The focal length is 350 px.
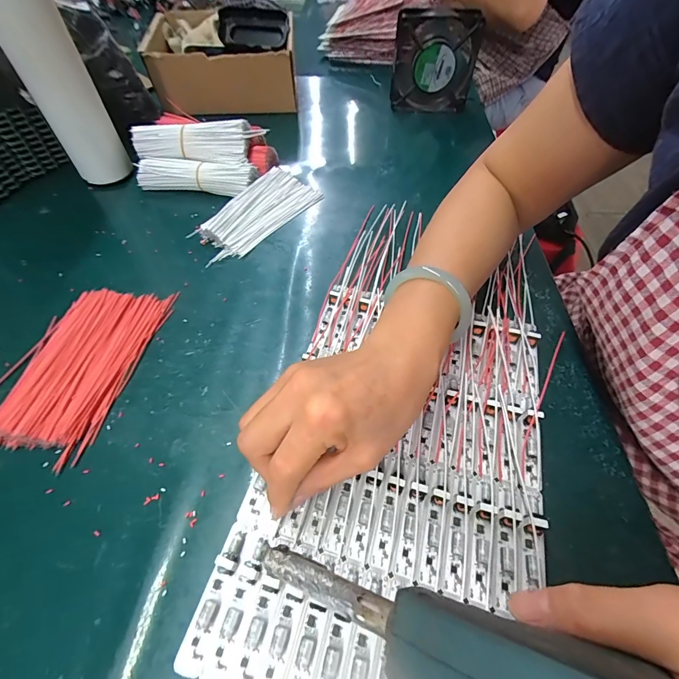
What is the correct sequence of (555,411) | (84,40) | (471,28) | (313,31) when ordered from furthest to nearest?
(313,31), (471,28), (84,40), (555,411)

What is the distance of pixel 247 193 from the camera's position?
0.419 m

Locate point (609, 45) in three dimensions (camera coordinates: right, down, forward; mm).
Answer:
(160, -174, 207)

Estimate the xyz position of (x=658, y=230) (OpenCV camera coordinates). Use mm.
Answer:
(167, -57, 183)

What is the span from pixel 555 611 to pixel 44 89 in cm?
61.7

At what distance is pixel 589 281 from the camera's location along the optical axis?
0.777 feet

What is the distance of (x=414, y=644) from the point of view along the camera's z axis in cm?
11.4

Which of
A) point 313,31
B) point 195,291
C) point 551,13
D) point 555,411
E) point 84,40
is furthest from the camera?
point 313,31

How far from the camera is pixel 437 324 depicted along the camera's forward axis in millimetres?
236

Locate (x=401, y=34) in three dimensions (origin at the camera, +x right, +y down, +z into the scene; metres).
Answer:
(0.091, -0.443, 0.509)

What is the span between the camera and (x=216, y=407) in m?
0.281

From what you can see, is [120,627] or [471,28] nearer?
[120,627]

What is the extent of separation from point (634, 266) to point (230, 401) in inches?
11.20

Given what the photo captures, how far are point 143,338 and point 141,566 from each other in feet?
0.590

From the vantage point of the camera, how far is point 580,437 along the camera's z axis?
0.266m

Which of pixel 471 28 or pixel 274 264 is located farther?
pixel 471 28

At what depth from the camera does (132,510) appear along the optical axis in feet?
0.772

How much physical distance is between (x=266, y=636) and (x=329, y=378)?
150 mm

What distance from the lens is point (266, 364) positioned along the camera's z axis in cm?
30.8

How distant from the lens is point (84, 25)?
389 millimetres

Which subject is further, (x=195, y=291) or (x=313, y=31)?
(x=313, y=31)

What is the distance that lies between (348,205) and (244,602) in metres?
0.399

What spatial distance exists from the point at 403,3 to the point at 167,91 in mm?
458
